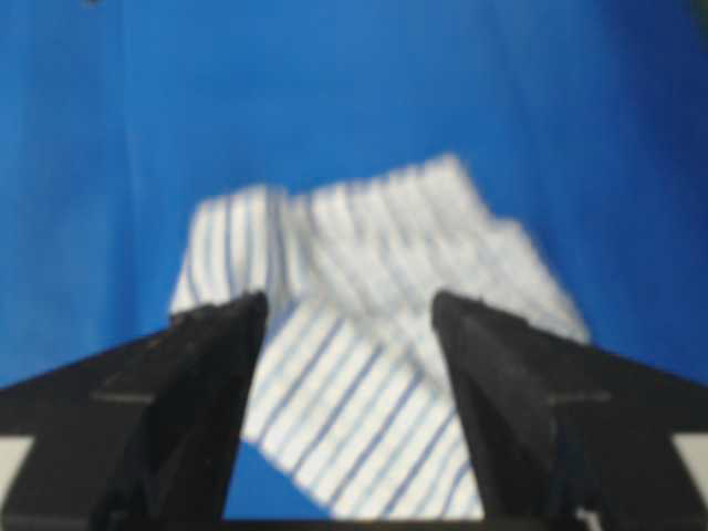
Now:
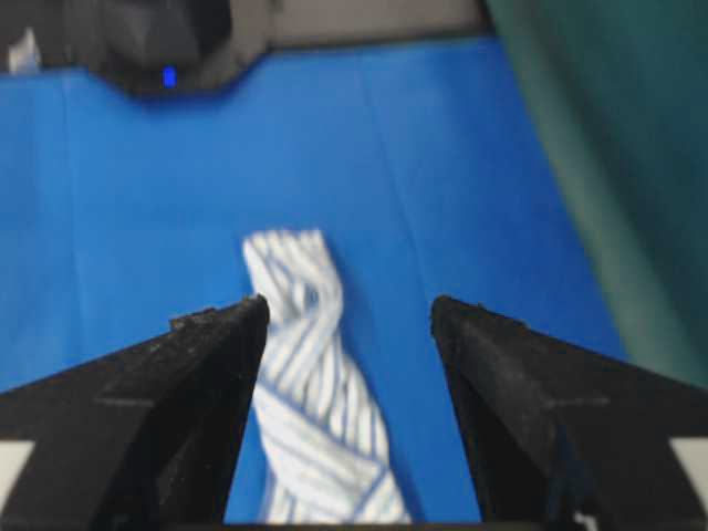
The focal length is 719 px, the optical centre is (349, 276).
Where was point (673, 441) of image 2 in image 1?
on the gripper
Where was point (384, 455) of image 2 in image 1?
hidden
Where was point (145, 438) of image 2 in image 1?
on the gripper
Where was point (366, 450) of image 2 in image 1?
hidden
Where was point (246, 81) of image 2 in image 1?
out of view
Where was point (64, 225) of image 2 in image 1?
[120, 101]
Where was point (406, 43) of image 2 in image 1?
out of view
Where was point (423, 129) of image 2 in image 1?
out of view
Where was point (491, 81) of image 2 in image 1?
out of view
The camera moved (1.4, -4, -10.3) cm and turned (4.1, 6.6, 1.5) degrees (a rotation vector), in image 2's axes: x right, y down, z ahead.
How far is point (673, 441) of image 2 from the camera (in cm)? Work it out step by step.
Match in image 1: it moves with the camera, so can't triangulate
Depth ≈ 7.8 cm
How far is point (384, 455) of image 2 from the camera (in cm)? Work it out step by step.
Match in image 1: hidden, so can't triangulate
Depth ≈ 51.6 cm
